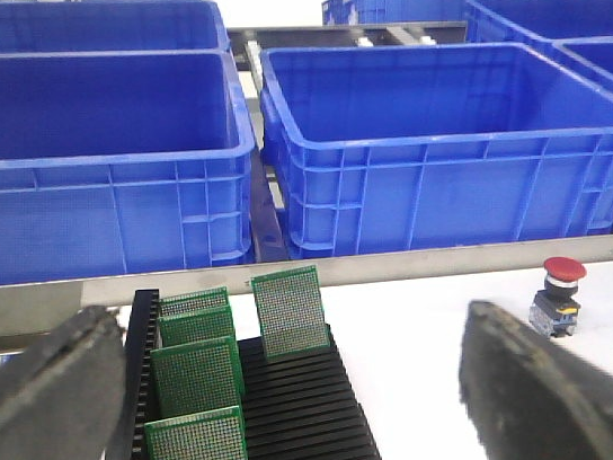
**How far is the spot at <540, 392> located from the spot at <148, 116>? [centimetres] Number only.**
80.1

**How far away does the spot at <551, 392> sit from the point where this was shot? [centimetres] Number only.**
8.3

**Any idea how far the spot at <551, 392> is from the spot at <542, 241>? [centimetres] Number only.**
66.1

